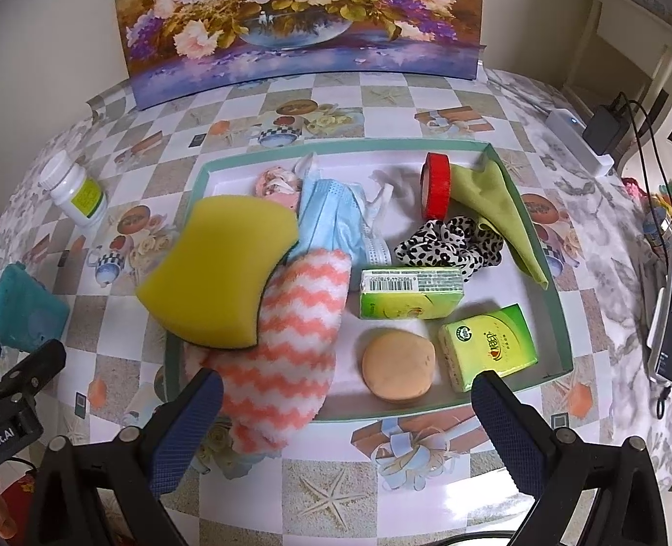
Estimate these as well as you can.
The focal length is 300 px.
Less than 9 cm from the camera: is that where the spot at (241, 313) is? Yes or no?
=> no
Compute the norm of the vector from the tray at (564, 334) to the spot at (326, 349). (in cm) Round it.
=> approximately 17 cm
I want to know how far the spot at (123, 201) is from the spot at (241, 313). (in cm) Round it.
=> approximately 29 cm
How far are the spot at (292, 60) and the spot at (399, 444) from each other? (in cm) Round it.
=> approximately 49 cm
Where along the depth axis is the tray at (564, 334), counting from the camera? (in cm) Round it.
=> approximately 17 cm
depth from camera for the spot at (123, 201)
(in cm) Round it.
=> approximately 30 cm
